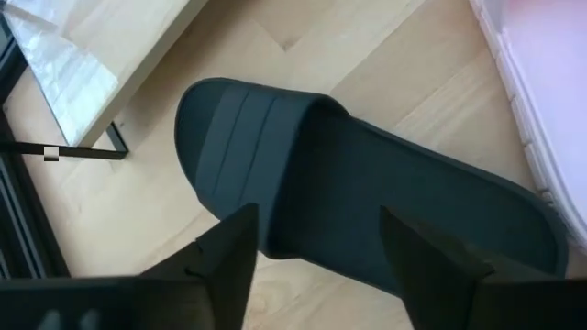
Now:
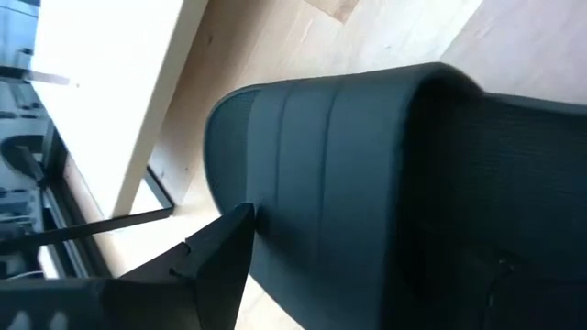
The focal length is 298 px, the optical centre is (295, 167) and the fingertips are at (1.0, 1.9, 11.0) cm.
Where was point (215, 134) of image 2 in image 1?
[188, 107]
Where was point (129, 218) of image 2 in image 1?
[90, 151]
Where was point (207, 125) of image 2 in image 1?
[183, 98]
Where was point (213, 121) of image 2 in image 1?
[188, 96]
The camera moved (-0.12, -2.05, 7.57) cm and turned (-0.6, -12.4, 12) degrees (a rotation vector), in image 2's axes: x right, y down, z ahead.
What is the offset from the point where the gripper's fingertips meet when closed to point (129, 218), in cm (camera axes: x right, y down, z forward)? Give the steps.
Match in image 1: (90, 151)
Lens distortion: small
Corrected for the turn = (90, 151) rotated by (0.6, 12.4, -12) degrees = (174, 182)
Shift in x = 174 - 129 = 45 px
Pixels from centre = 174 - 295 = -121 px
Depth = (focal length × move right - pixels from centre × move ahead) / shift = (298 × (-0.12) - (-121) × 7.57) / 45 = (-35.76 - (-915.97)) / 45 = 880.21 / 45 = 19.6 cm
Right of the camera = (x - centre x) × depth / focal length = (129 - 295) × 19.6 / 298 = -10.9 cm
Down from the camera = (y - centre y) × depth / focal length = (218 - 167) × 19.6 / 298 = 3.4 cm
From the fingertips = (right, down, depth) - fingertips = (-10.9, 3.4, 19.6) - (1.0, 1.9, 11.0) = (-11.9, 1.5, 8.6) cm
Is that point where the fingertips would close? no
